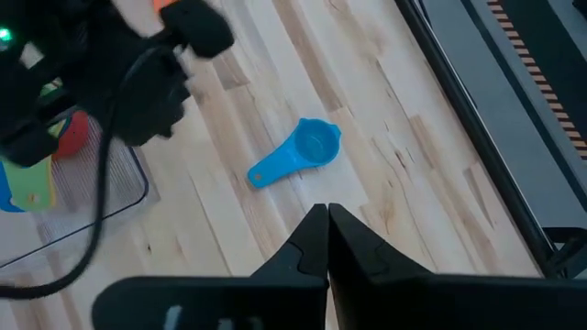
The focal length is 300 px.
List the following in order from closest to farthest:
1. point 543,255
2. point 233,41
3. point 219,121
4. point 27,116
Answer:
point 27,116, point 233,41, point 219,121, point 543,255

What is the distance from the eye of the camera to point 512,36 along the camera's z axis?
72.41 inches

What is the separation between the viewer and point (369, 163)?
1.502 ft

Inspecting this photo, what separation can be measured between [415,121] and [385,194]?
14.1 cm

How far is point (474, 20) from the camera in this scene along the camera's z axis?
1805 millimetres

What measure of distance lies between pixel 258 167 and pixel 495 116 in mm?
1743

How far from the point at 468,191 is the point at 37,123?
0.546 metres

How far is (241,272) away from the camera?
38.0 centimetres

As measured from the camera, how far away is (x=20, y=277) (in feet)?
1.071

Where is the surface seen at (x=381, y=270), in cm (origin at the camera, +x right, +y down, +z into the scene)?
(1.7, 2.1, 6.1)

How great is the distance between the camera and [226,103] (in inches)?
16.84

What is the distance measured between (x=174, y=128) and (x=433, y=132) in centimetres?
40.6

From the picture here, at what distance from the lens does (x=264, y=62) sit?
1.499 ft

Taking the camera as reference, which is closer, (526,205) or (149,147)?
(149,147)

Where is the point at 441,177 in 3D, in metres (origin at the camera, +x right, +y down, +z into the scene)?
(0.234, 0.018, 0.482)

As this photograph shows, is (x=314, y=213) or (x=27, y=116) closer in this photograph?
(x=314, y=213)

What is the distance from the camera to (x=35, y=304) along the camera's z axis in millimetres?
324
